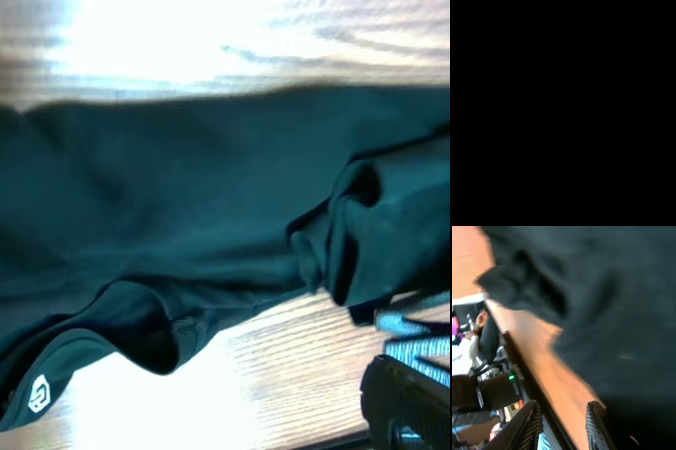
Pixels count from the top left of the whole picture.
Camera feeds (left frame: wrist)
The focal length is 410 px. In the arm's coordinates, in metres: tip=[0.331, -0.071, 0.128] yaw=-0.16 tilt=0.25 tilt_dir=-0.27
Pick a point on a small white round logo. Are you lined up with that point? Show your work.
Small white round logo: at (38, 399)
Going straight down, the gripper lands at: (114, 193)
Error right in the image ≈ -0.052 m
Error up in the image ≈ -0.125 m
Image right, in the arm's axes = (cos(yaw), sin(yaw)) = (cos(-0.16), sin(-0.16)) = (0.987, -0.159)
Image up, in the arm's axes = (-sin(yaw), cos(yaw)) = (0.159, 0.987)
Move = error right × image right + error up × image up = -0.052 × (0.987, -0.159) + (-0.125) × (0.159, 0.987) = (-0.071, -0.115) m
New position = tip + move = (0.331, -0.071) + (-0.071, -0.115) = (0.260, -0.186) m
Distance to move = √((-0.071)² + (-0.115)²) = 0.135 m
Lined up (within 0.02 m)? 0.135 ≥ 0.02, so no
